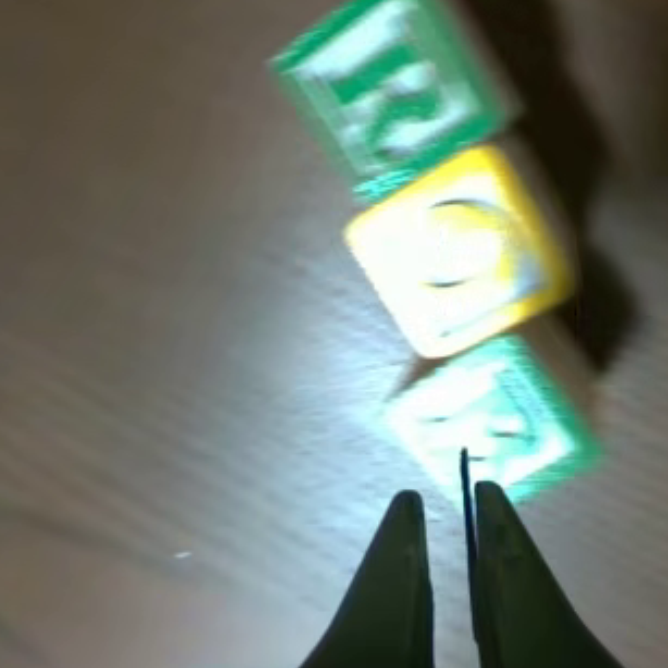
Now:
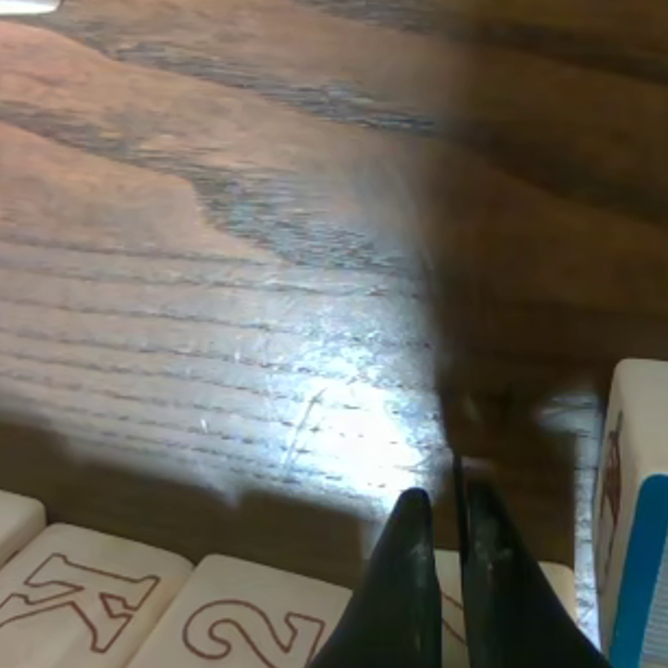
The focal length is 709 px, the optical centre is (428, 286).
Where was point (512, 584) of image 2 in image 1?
on the gripper
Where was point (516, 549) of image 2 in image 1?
on the gripper
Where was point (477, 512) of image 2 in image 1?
on the gripper
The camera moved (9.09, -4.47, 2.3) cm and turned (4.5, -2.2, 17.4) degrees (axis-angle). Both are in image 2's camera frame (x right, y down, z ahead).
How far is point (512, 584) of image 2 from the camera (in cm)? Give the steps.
Match in image 1: it moves with the camera, so can't triangulate
Depth by eye ≈ 6.8 cm
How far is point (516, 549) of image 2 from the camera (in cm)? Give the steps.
Match in image 1: it moves with the camera, so can't triangulate
Depth by eye ≈ 7.4 cm
